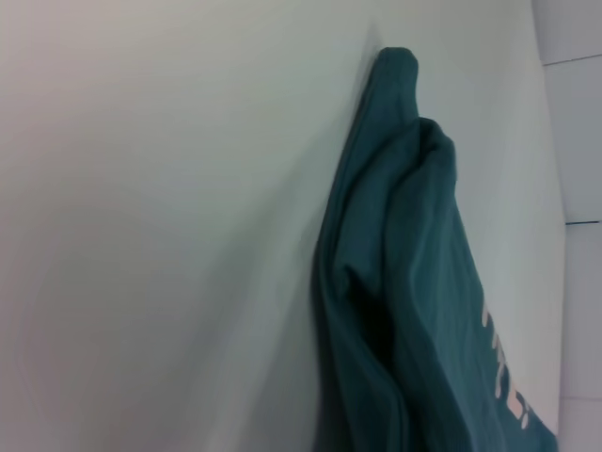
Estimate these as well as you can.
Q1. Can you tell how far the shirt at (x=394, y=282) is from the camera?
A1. 21.8 cm

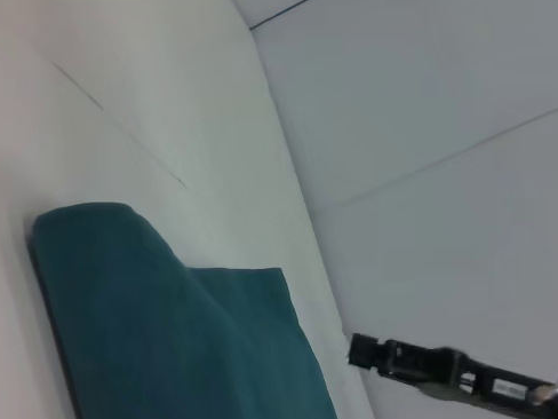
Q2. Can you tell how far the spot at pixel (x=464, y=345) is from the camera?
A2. 87.2 cm

